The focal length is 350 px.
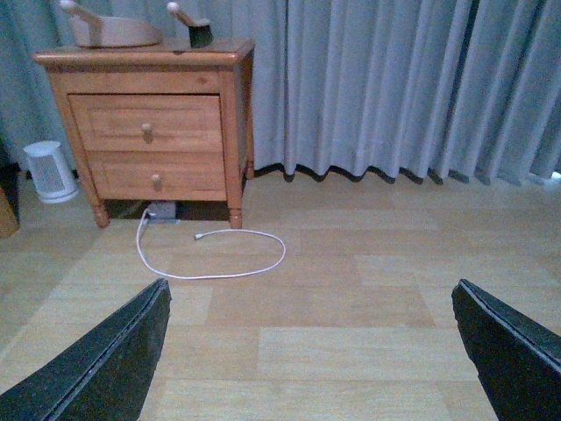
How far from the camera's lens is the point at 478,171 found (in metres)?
1.331

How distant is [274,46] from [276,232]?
0.591 m

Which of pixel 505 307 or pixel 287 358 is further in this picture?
pixel 287 358

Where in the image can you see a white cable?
(211,277)

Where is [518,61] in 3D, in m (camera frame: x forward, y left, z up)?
(1.095, -0.753, 0.483)

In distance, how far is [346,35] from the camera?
1077mm

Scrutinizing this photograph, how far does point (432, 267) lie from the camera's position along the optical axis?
950mm

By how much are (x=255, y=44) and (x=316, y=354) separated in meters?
0.915

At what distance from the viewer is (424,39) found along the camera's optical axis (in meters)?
1.053

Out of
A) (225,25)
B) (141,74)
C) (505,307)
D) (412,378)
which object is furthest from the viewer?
(225,25)

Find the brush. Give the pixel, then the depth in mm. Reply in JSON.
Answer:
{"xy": [195, 26], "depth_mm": 900}

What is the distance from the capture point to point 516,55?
108.4 cm

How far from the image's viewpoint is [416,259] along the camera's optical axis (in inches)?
38.60

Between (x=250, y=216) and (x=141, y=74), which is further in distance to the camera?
(x=250, y=216)

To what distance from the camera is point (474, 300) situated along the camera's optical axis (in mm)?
90

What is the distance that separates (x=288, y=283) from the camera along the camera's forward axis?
35.60 inches

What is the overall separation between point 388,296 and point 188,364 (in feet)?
1.633

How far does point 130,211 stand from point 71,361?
4.069 feet

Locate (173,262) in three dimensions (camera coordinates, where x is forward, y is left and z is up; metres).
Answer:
(0.973, 0.300, -0.135)

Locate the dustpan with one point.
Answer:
(112,29)
